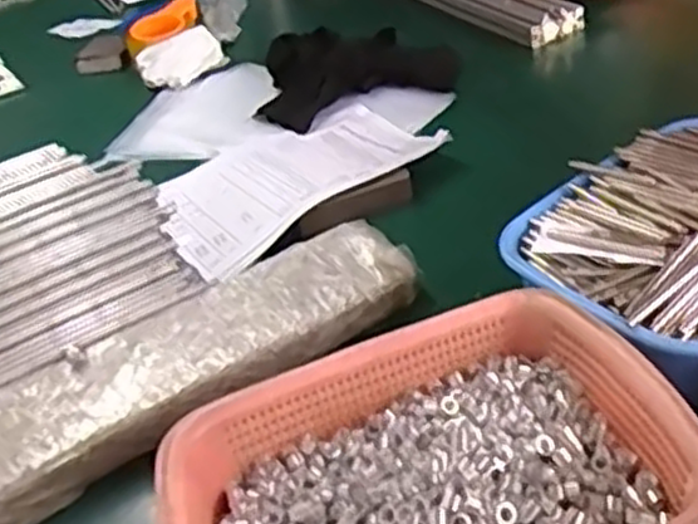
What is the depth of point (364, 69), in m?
1.107
